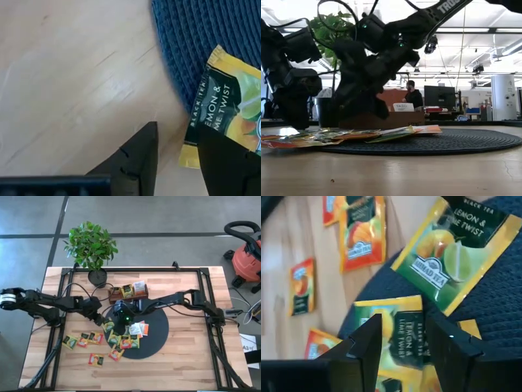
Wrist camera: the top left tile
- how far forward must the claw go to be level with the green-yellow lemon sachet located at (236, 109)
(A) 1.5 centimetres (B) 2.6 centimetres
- (A) 1.5 centimetres
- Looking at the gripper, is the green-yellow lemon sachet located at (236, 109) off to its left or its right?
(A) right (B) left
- (A) right
